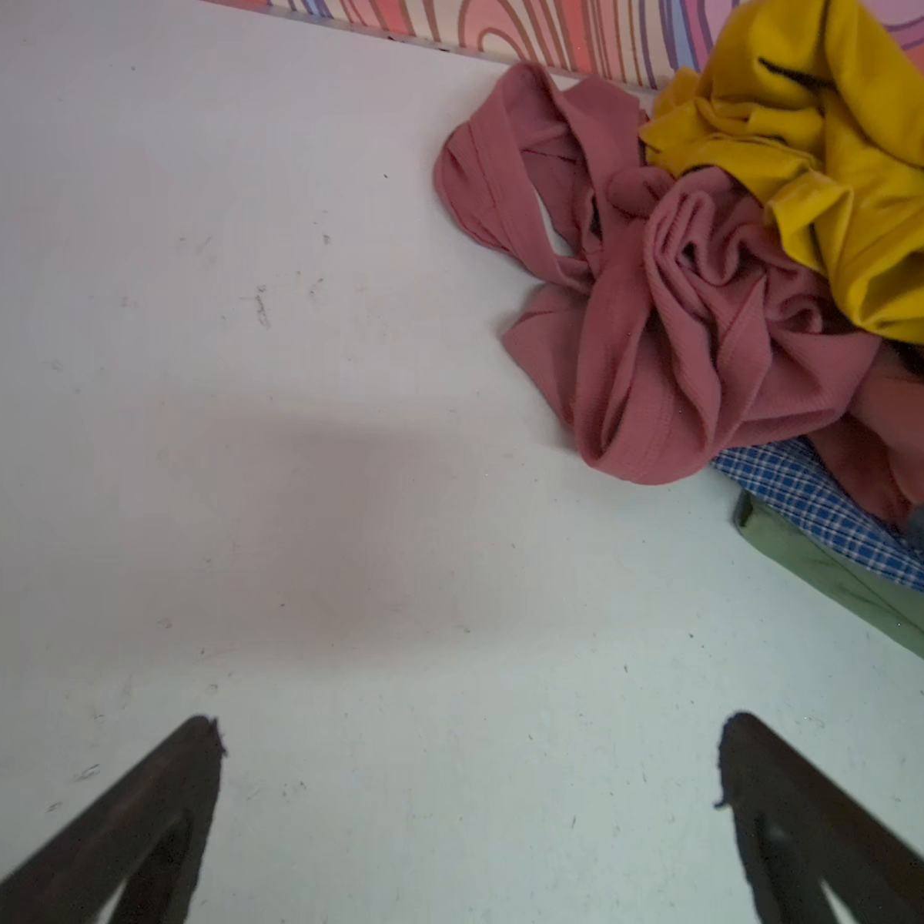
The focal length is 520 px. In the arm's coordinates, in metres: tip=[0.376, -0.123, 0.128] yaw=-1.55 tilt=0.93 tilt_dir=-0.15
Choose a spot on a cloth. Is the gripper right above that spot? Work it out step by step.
Cloth: pixel (676, 344)
Spot straight below the gripper: (394, 735)
Error right in the image ≈ 0.102 m
Error up in the image ≈ 0.136 m
Image right, in the arm's axes = (cos(yaw), sin(yaw)) = (cos(-1.55), sin(-1.55)) = (0.021, -1.000)
Image up, in the arm's axes = (-sin(yaw), cos(yaw)) = (1.000, 0.021)
Move = error right · image right + error up · image up = 0.102 · (0.021, -1.000) + 0.136 · (1.000, 0.021) = (0.138, -0.099) m
Target = tip + move = (0.376, -0.123) + (0.138, -0.099) = (0.514, -0.222) m
Length of the move = √(0.138² + (-0.099)²) = 0.170 m
Lined up (within 0.02 m)? 0.170 ≥ 0.02, so no
